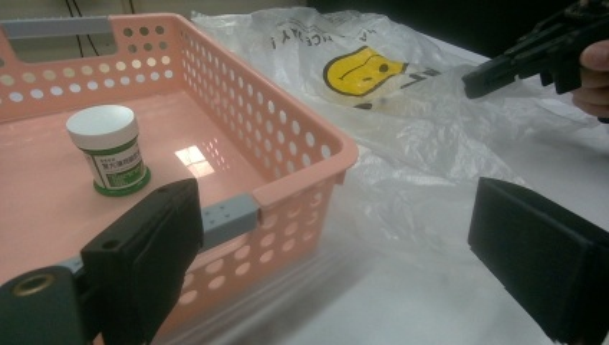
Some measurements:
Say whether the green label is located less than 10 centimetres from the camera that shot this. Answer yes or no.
No
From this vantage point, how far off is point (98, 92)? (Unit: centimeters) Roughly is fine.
Approximately 32 centimetres
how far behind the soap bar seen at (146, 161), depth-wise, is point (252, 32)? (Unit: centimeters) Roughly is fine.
No soap bar visible
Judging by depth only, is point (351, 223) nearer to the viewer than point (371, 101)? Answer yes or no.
Yes
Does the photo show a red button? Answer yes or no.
No
